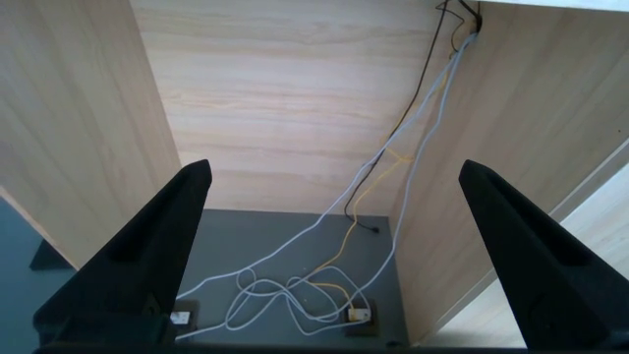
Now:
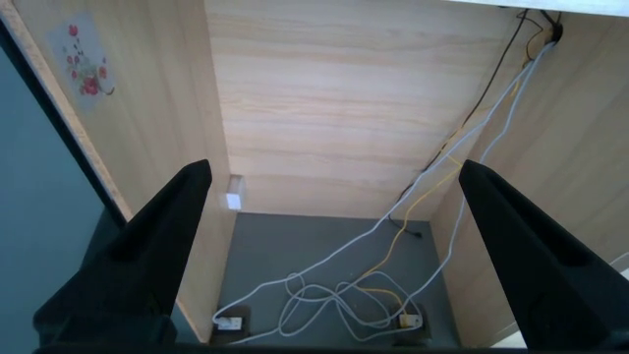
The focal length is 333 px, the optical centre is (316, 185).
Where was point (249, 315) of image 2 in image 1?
[197, 309]
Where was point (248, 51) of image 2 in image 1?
[179, 46]
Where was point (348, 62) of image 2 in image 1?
[279, 55]
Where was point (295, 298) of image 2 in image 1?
[244, 292]
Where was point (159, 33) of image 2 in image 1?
[51, 23]
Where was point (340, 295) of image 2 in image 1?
[290, 290]
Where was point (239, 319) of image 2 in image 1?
[187, 313]
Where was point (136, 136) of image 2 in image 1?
[16, 120]
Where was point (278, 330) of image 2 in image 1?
[225, 325]
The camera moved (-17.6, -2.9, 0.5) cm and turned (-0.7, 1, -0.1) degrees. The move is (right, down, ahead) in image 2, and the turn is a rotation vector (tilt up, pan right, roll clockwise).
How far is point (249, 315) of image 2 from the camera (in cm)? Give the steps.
In image 1: (197, 309)
Lens distortion: small
With the camera's turn undone = (197, 309) rotated by (0.7, -1, 0.1) degrees = (191, 305)
Disparity in x = 191 - 249 = -58 px
Pixels from centre = 191 - 316 = -125 px
Depth = (focal length · move right - pixels from centre · move ahead) / disparity = (333 · (-17.6) - (-125) · 0.5) / (-58) = (-5860.8 - (-62.5)) / (-58) = -5798.3 / (-58) = 100.0 cm
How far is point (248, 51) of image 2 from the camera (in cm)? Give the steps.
In image 1: (179, 46)
Lens distortion: small
With the camera's turn undone = (179, 46) rotated by (0.7, -1, 0.1) degrees = (172, 40)
Disparity in x = 172 - 248 = -76 px
Pixels from centre = 172 - 316 = -144 px
Depth = (focal length · move right - pixels from centre · move ahead) / disparity = (333 · (-17.6) - (-144) · 0.5) / (-76) = (-5860.8 - (-72)) / (-76) = -5788.8 / (-76) = 76.2 cm
